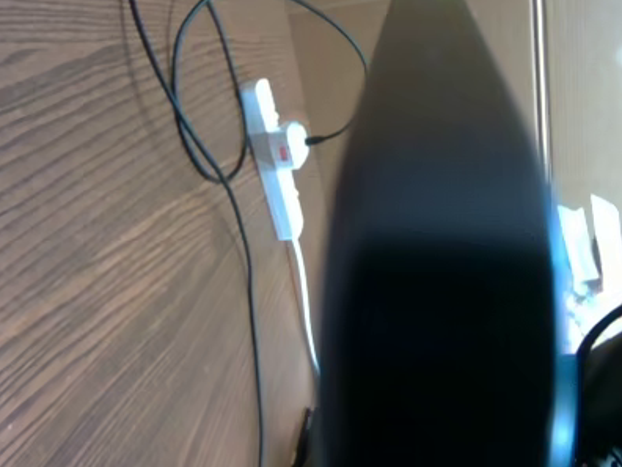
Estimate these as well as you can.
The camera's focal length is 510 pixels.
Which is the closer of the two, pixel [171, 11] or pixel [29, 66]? Pixel [29, 66].
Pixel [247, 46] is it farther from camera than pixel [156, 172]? Yes.
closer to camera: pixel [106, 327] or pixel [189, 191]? Pixel [106, 327].
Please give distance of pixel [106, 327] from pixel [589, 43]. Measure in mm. About 887 mm.
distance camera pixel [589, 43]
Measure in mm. About 834 mm.
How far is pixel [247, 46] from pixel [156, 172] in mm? About 319 mm.
